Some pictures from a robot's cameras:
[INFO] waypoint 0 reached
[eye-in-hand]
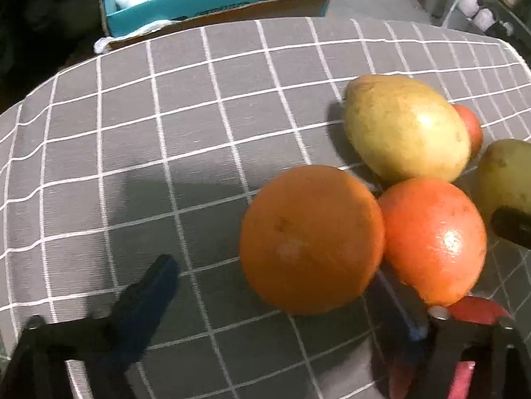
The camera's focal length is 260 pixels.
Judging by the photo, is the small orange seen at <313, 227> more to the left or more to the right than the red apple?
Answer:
Left
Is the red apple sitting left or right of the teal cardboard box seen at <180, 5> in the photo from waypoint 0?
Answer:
Right
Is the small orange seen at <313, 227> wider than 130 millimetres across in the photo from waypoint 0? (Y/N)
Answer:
N
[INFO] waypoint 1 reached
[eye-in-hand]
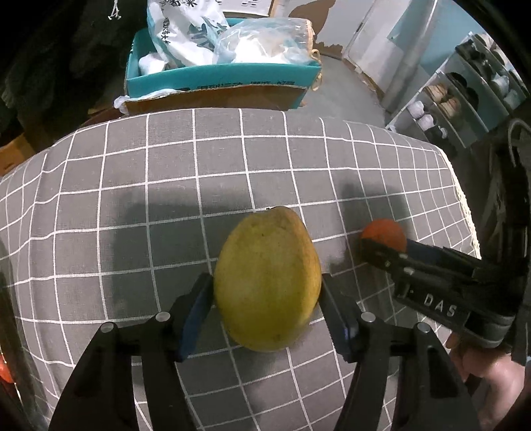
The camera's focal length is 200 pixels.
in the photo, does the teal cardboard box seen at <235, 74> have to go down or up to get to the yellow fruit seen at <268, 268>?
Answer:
Down
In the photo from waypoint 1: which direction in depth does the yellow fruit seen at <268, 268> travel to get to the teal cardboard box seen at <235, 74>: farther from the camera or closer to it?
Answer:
Farther
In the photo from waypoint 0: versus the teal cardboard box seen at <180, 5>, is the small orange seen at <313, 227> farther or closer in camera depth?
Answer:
Closer
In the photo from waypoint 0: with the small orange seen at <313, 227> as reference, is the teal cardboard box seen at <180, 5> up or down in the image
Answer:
Up
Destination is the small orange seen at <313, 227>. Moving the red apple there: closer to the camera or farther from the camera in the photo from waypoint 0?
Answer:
Closer
